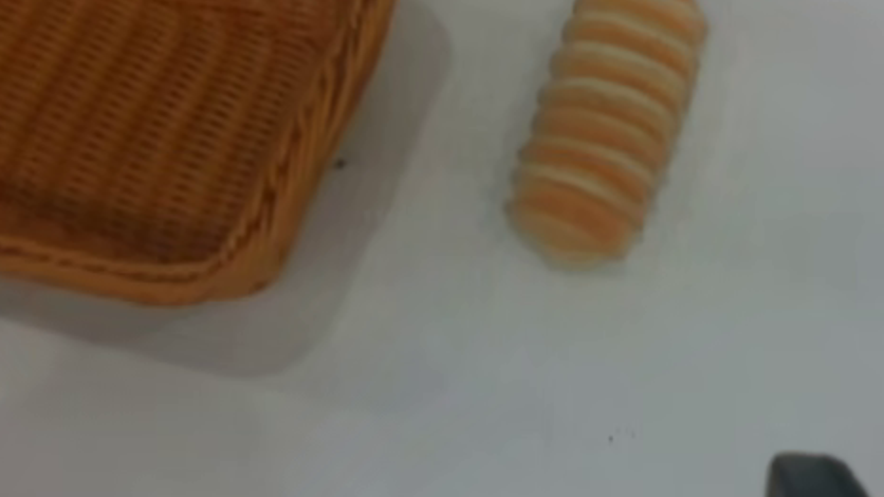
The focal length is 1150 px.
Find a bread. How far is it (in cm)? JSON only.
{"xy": [607, 112], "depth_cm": 49.4}
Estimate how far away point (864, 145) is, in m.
0.525
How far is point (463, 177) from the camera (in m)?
0.532
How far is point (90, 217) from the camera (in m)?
0.528
